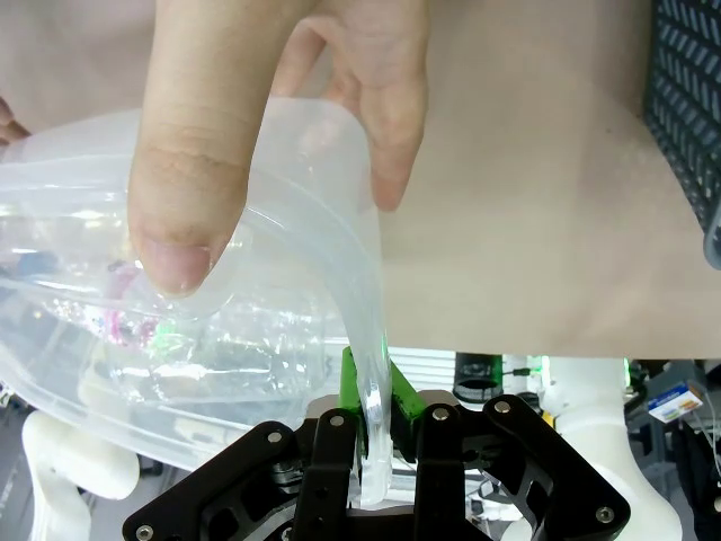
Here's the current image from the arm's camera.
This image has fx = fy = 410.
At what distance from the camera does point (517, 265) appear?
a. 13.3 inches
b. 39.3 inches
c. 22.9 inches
a.
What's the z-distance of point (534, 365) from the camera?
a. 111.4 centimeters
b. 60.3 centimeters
b.
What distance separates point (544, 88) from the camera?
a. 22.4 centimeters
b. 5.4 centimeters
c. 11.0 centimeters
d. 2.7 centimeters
a.
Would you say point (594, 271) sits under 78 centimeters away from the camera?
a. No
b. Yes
b.
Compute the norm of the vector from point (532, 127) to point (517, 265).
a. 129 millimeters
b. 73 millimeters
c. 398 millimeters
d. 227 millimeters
a.
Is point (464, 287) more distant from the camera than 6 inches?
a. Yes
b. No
a.
